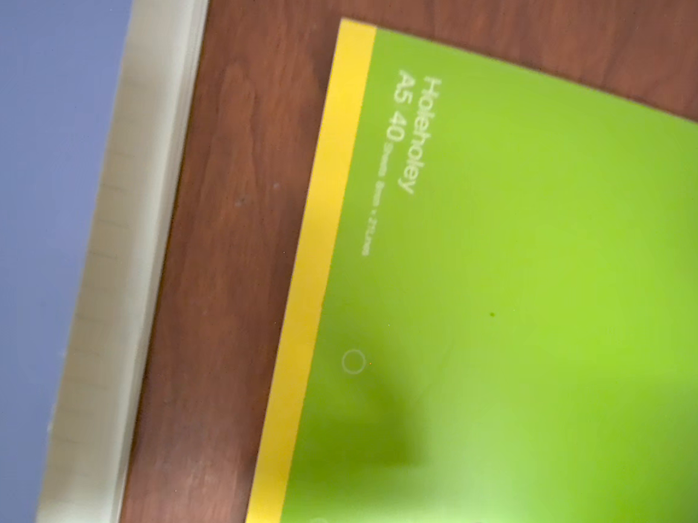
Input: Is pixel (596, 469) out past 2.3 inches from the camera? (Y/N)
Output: Y
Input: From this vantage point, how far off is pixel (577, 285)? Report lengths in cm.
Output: approx. 11.9 centimeters
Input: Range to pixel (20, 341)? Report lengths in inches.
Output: approx. 4.5 inches
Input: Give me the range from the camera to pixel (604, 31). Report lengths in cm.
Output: approx. 12.4 centimeters
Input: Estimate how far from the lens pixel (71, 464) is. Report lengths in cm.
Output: approx. 11.5 centimeters
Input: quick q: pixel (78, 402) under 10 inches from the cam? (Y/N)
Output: Y
